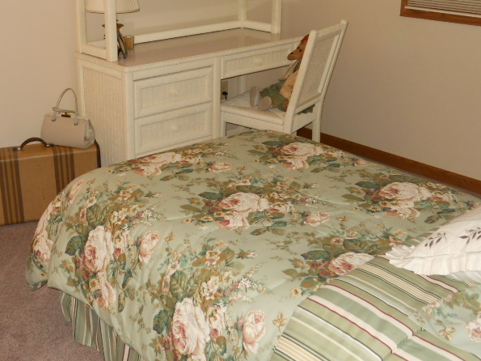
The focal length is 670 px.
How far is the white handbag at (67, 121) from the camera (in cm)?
345.1
